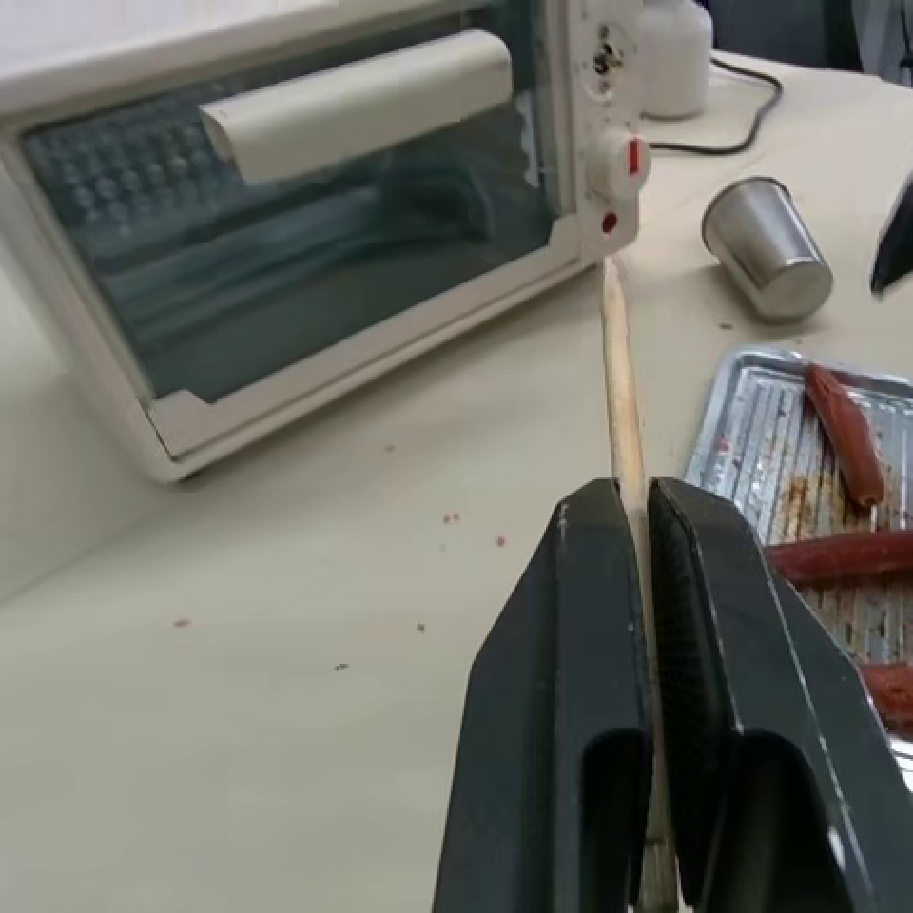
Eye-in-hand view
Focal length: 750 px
Q1. How wide does the hand have to open to take the steel cup? A rough figure will do.
A1. In reality, the steel cup is 0.05 meters wide.

Q2. Need depth of the steel cup from the camera. A rough figure will do.
A2. The range from the camera to the steel cup is 0.43 meters.

Q3. Estimate how far from the lens the stick is. A rough figure will do.
A3. The z-distance from the camera to the stick is 0.14 meters.

